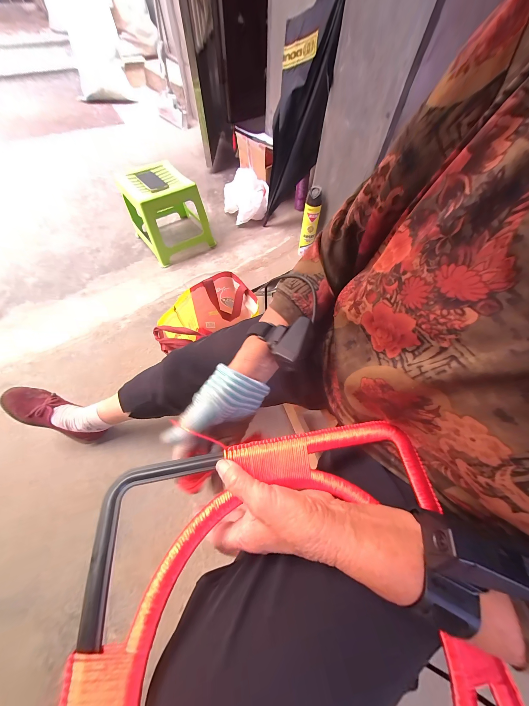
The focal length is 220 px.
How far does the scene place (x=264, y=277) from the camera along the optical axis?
100.7 cm

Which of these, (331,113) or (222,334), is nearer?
(222,334)

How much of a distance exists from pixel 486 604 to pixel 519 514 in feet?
0.22

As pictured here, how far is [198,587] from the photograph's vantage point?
23.5 centimetres

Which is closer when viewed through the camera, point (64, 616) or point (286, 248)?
point (64, 616)

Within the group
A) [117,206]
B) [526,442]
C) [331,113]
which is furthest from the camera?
[117,206]

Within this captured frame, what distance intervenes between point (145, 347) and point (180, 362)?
1.650ft

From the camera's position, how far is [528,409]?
0.14 metres

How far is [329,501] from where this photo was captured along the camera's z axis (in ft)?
0.68

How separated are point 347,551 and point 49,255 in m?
1.46

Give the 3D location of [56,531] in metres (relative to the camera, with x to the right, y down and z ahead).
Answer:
(-0.516, 0.443, 0.551)

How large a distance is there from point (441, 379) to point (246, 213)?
1197 millimetres

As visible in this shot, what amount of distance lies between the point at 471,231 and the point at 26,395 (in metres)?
0.87

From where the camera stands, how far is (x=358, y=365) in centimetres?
24.8

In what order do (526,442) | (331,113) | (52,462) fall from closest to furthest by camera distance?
(526,442) → (52,462) → (331,113)

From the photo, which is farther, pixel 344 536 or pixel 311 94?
pixel 311 94

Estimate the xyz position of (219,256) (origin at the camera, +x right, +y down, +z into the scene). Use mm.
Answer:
(-219, -472, 1085)

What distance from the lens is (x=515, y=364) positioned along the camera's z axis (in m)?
0.14

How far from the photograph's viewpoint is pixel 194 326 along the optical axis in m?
0.76

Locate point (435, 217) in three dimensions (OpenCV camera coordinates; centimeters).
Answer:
(13.6, -10.8, 17.7)

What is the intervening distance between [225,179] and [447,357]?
5.338ft

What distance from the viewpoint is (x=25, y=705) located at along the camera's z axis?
1.392 ft

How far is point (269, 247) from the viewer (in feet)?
3.60
